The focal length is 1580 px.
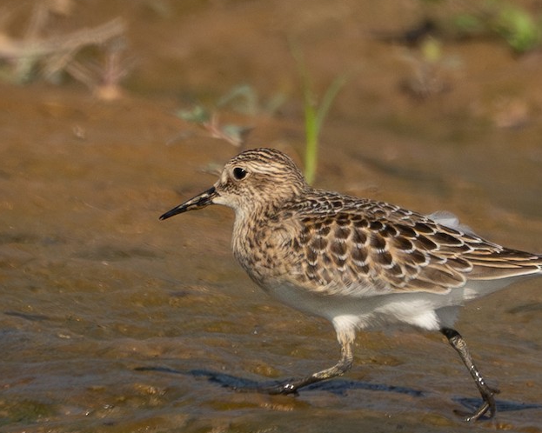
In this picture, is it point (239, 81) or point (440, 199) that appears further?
point (239, 81)

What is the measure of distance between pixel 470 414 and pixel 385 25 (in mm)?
10035

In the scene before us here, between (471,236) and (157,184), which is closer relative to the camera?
(471,236)

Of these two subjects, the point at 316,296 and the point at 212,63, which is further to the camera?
the point at 212,63

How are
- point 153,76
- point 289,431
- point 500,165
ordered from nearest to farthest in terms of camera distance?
point 289,431, point 500,165, point 153,76

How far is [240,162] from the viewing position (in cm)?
779

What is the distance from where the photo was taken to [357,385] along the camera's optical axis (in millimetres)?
7547

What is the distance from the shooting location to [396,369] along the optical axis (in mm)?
7936

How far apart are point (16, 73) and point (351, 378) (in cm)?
630

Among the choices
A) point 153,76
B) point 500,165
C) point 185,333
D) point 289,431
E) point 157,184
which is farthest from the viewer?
point 153,76

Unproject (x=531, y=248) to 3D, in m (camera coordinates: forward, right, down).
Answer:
(9.96, 1.65, 0.20)

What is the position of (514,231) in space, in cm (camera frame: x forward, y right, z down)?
(1037, 161, 10)

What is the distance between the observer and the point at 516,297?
9306mm

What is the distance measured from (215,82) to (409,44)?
2.12 m

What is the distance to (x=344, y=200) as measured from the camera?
296 inches

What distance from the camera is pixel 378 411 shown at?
702 cm

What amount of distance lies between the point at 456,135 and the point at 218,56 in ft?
9.77

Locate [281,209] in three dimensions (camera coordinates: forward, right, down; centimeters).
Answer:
(754, 5, -4)

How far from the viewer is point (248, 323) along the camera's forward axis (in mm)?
8412

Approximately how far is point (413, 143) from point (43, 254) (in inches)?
210

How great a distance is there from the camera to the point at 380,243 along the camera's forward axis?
707 centimetres

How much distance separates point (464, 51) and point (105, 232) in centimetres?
723

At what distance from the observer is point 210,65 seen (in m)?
16.0
